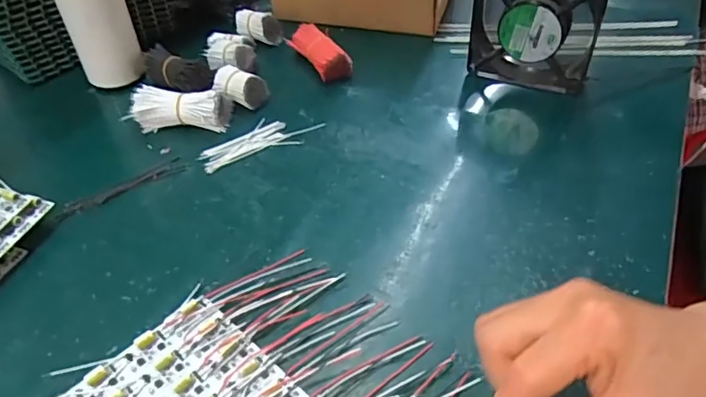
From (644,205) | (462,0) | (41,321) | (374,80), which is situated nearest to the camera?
(41,321)

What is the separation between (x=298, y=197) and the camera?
1.466 ft

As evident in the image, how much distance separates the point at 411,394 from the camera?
0.32 m

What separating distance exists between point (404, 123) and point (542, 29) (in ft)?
0.53

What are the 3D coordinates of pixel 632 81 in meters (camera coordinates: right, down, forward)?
(0.298, -0.124, 0.561)

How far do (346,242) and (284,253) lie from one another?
0.05m

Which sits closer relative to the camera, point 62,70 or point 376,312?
point 376,312

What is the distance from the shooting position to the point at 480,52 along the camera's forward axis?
0.56m

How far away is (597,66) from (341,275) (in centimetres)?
38.8

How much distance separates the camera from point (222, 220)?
1.437 feet

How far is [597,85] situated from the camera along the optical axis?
1.811 ft

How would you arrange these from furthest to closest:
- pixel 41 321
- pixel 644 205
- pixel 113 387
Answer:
pixel 644 205
pixel 41 321
pixel 113 387

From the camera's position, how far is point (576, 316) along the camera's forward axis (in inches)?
9.13

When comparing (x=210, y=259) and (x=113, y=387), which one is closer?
(x=113, y=387)

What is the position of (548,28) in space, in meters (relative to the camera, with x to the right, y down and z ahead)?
(0.187, -0.163, 0.504)

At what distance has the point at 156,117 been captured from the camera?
514 mm

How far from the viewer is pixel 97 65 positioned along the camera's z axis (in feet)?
1.84

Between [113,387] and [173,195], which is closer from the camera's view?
[113,387]

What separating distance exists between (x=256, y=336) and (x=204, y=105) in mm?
252

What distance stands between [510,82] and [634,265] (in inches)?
9.98

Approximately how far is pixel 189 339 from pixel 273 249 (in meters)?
0.09

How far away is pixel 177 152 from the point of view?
0.50 meters

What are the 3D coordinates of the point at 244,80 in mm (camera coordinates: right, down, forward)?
(-110, -120, 531)
